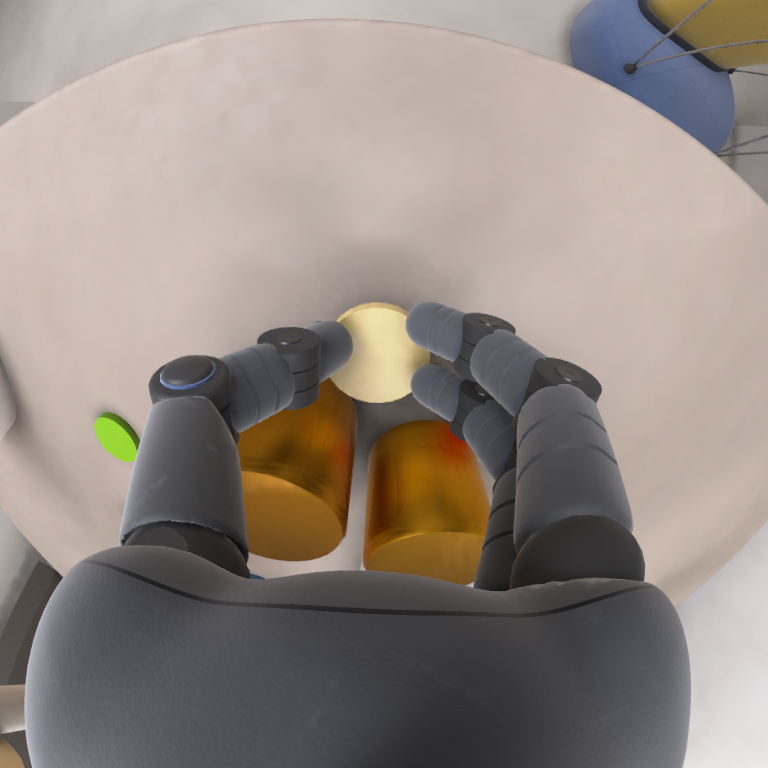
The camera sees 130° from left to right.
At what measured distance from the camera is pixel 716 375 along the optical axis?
204mm

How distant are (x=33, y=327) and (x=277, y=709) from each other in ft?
1.17

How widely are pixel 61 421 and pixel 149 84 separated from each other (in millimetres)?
320

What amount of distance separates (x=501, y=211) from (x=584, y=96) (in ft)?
0.30

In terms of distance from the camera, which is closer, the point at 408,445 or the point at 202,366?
the point at 202,366

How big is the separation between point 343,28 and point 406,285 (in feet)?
0.49

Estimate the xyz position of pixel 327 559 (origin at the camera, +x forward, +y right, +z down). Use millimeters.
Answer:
(327, -60, 188)

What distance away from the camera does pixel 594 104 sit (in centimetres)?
11.6

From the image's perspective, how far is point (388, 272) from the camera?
17.5 centimetres

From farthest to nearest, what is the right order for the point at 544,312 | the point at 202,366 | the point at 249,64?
the point at 544,312 > the point at 249,64 > the point at 202,366

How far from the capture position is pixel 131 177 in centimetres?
13.7

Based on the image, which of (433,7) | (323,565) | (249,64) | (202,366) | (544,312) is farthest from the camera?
(433,7)

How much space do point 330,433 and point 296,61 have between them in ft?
0.65

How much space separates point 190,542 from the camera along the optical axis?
0.157ft

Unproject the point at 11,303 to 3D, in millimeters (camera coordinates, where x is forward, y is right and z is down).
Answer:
(169, -344, -74)

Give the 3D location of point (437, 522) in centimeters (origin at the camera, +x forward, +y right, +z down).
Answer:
(15.4, 2.6, 6.7)

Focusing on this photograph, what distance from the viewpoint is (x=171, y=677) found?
0.062ft

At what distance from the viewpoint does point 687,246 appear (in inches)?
5.99

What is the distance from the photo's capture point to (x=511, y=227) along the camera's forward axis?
16.0 cm

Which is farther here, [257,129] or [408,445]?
[408,445]

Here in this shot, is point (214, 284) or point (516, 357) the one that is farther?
point (214, 284)

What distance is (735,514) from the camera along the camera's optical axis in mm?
356

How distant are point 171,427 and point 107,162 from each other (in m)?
0.20
